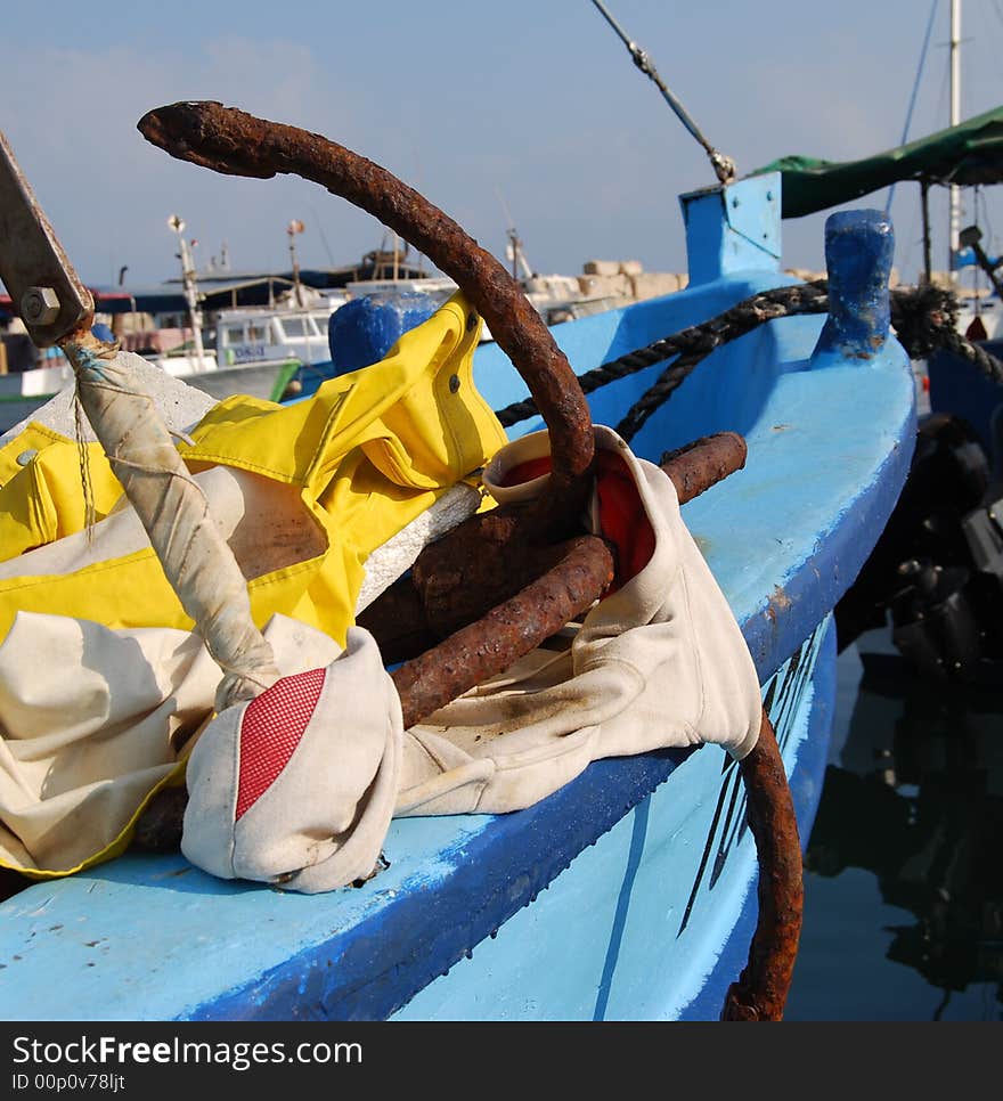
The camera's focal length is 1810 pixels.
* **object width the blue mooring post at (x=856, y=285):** 0.08m.
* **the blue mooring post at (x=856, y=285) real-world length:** 0.20m.
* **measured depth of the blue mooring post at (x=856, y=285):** 2.42m.
